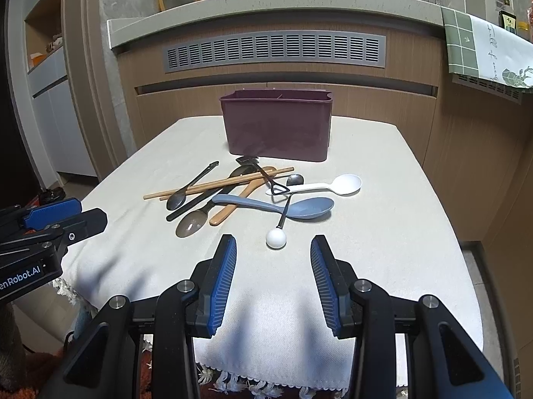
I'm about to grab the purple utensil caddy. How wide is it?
17.8 cm
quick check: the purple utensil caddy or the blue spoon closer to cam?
the blue spoon
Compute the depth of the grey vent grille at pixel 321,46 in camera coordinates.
47.9 cm
